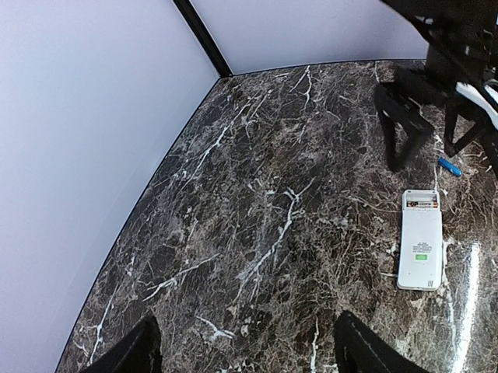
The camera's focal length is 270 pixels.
My fingers vs the blue battery: how far apart, left to right?
A: left 12 inches B: right 12 inches
Answer: B
How far does the camera sit from the blue battery?
A: 5 inches B: 3 inches C: 13 inches D: 8 inches
Answer: C
